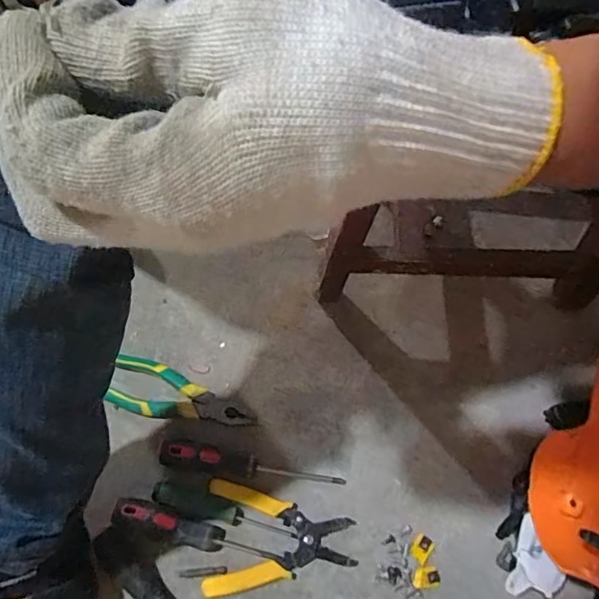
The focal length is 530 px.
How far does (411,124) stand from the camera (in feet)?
0.485

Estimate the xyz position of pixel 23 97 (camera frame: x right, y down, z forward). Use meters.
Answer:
(-0.073, -0.054, 0.132)

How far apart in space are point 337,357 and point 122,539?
31.4 cm

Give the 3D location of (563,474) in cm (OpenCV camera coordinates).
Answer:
(25.0, 16.7, 54.4)

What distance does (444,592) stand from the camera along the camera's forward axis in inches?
22.42

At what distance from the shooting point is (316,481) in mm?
601

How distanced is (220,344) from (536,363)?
0.393 metres

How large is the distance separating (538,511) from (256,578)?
0.283 m

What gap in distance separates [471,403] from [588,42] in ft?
1.802

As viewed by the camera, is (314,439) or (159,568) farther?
(314,439)

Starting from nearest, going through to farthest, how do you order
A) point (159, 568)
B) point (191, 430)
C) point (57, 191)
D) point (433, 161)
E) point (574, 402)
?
point (57, 191) → point (433, 161) → point (159, 568) → point (191, 430) → point (574, 402)

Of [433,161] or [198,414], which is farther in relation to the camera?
[198,414]

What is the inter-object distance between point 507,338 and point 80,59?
2.182 ft

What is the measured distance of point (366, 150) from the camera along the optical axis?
5.77 inches

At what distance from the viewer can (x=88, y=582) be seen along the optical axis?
0.488 metres

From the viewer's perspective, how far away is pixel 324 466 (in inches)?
24.01

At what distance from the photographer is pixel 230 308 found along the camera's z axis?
67.4cm

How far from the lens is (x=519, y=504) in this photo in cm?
61.6

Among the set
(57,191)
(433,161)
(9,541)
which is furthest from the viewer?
(9,541)

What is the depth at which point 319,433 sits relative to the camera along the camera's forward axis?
0.626 meters

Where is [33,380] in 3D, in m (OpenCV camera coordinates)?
(-0.150, 0.046, 0.284)

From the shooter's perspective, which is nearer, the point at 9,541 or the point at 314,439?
the point at 9,541

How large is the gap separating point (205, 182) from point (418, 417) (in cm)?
56.4
